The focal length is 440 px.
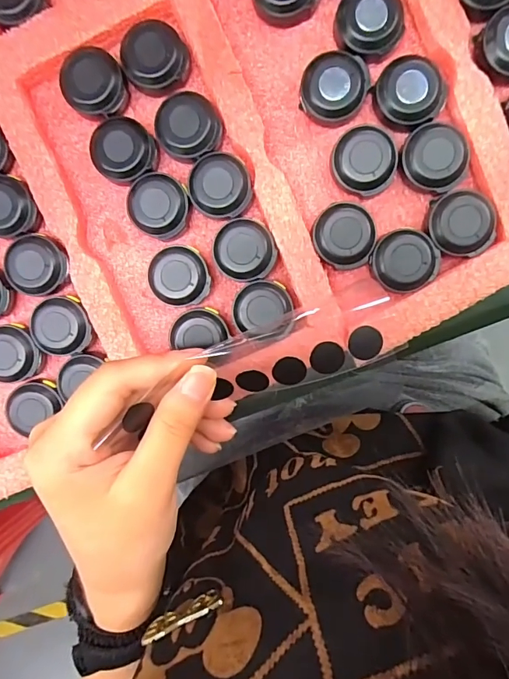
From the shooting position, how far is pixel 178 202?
0.20m

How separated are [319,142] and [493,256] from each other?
0.10m

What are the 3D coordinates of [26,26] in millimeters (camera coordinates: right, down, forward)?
(-104, -143, 200)

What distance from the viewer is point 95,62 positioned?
0.651ft

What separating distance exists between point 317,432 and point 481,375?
209 millimetres

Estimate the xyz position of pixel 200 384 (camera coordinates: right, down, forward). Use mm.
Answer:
(-21, 18, 172)

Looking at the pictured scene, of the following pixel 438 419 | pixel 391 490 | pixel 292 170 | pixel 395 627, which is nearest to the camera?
pixel 395 627

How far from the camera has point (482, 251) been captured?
0.20 metres

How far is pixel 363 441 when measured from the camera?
10.80 inches

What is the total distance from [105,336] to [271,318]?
8.1cm

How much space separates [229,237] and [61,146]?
97 millimetres

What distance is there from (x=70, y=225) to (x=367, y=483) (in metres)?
0.18

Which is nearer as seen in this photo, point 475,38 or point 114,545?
point 114,545

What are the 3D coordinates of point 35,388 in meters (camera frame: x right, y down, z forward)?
(-0.112, 0.025, 0.224)

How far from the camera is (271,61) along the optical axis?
0.677ft

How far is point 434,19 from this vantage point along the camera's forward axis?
0.19 meters

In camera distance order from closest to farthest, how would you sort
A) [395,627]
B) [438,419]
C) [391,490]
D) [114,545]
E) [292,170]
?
[395,627] < [114,545] < [391,490] < [292,170] < [438,419]

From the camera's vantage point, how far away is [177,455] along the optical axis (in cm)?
16.7

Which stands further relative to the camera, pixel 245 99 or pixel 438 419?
pixel 438 419

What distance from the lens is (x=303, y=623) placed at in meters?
0.15

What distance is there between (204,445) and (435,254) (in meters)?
0.14

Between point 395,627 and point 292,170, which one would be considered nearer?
point 395,627

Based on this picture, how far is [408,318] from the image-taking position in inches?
8.05
